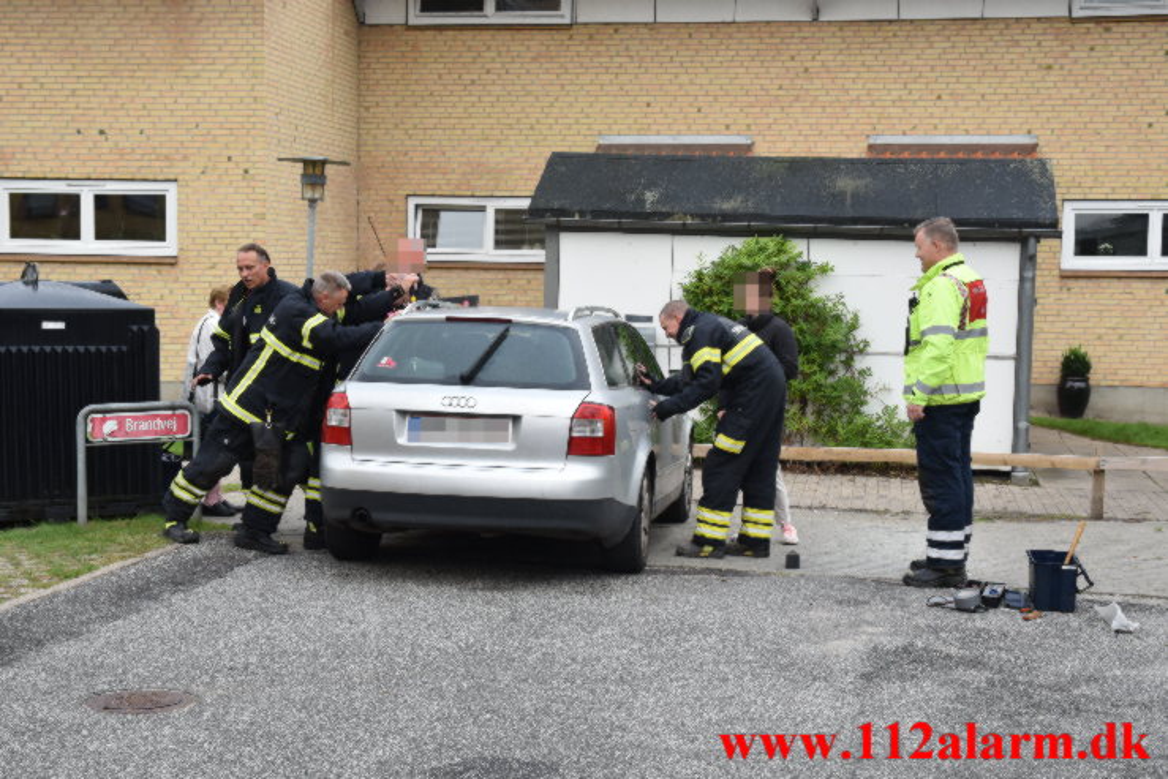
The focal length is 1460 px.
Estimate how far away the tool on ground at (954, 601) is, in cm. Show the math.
Edges: (926, 604), (982, 597)
Actual size ≈ 29.1 cm
Size in pixels = √((982 - 926)² + (604 - 597)²) = 56 px
Distance = focal length · actual size / size in pixels = 1460 · 29.1 / 56 = 758.7 cm
